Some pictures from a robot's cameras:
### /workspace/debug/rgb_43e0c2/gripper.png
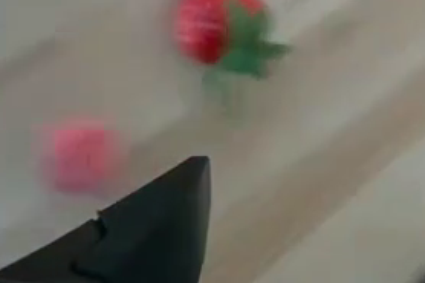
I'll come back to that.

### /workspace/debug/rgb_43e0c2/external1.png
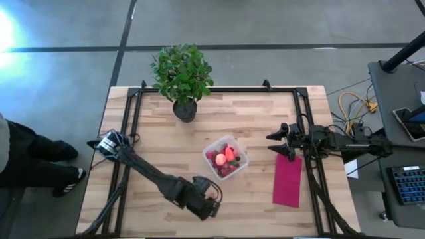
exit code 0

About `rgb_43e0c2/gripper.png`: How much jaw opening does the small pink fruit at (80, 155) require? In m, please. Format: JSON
{"value_m": 0.026}
